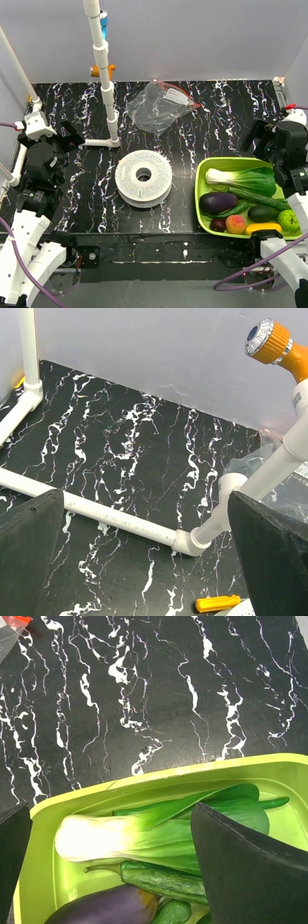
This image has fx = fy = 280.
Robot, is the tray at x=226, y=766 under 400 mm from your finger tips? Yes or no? yes
